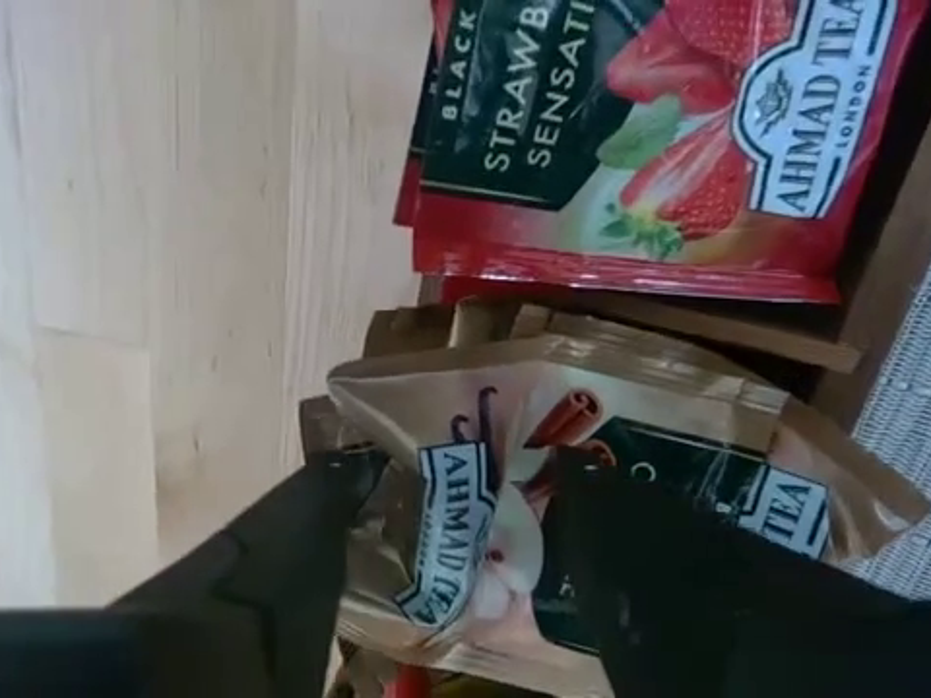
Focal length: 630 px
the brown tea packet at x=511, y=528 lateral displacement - Right 1.0 cm
